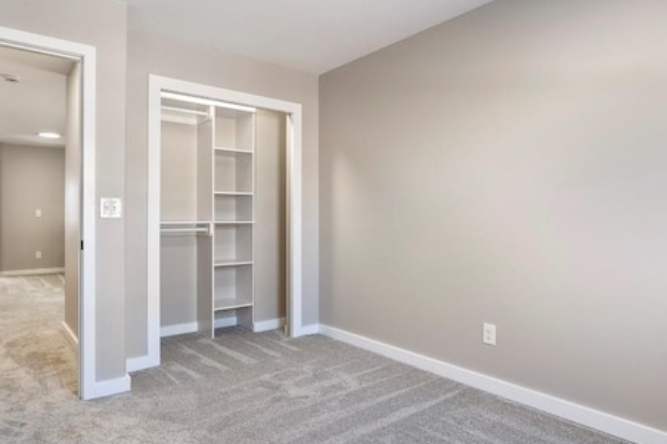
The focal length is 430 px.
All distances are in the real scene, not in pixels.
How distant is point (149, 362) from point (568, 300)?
2792 mm

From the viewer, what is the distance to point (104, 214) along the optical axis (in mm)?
2632

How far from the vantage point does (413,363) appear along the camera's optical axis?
332 cm

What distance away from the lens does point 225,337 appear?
3975 mm

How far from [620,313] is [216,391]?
7.67ft

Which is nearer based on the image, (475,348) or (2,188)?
(475,348)

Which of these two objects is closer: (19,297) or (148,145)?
(148,145)

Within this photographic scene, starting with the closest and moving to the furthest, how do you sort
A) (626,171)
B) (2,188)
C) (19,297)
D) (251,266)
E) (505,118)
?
1. (626,171)
2. (505,118)
3. (251,266)
4. (19,297)
5. (2,188)

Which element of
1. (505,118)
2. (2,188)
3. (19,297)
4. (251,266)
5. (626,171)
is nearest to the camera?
(626,171)

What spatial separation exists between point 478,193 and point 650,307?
1093 millimetres

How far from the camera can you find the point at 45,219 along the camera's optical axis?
26.4 feet

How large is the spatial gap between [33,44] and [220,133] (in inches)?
81.0

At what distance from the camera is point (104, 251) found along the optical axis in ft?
8.63

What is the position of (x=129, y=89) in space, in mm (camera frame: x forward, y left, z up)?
(3025, 1477, 957)

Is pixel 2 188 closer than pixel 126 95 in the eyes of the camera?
No

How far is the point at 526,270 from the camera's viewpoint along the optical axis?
2.70 meters

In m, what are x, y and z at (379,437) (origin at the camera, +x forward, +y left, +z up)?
(2.24, -0.23, -1.10)

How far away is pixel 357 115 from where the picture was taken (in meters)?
3.83

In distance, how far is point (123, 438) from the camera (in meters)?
2.11

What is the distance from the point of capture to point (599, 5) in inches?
94.1

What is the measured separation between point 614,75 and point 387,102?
1.59m

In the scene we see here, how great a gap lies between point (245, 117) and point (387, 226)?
6.06ft

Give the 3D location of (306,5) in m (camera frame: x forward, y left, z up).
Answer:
(2.82, 0.19, 1.41)
